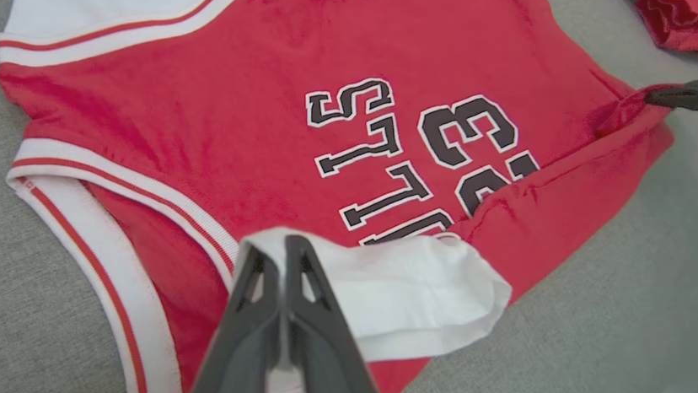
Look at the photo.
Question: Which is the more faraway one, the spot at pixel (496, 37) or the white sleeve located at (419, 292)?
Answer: the spot at pixel (496, 37)

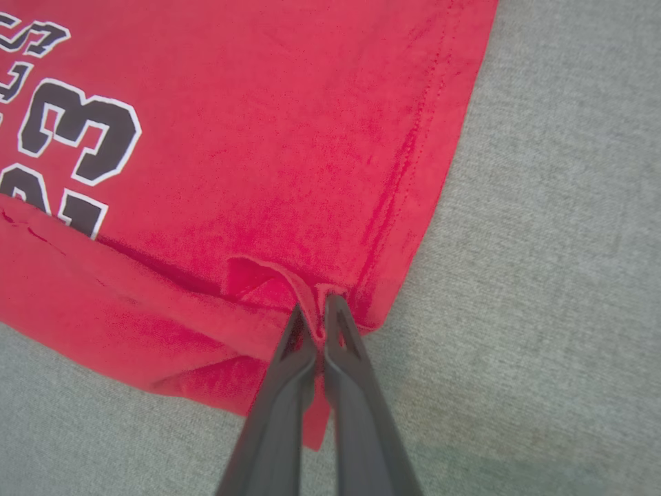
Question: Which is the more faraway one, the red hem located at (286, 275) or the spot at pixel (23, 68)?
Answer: the spot at pixel (23, 68)

